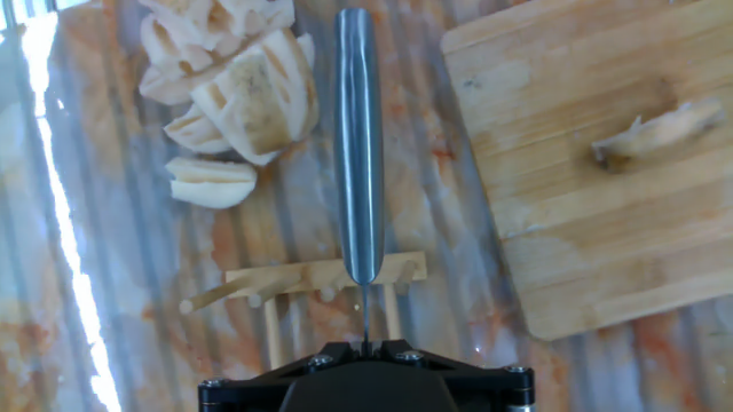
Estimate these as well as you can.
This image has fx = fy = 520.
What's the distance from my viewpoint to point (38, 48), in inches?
17.5
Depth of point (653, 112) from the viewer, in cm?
36.4
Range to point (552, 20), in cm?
37.2
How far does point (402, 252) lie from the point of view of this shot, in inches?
16.0
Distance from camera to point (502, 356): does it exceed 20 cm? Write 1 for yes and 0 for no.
1
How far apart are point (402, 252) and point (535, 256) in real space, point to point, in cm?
9.9
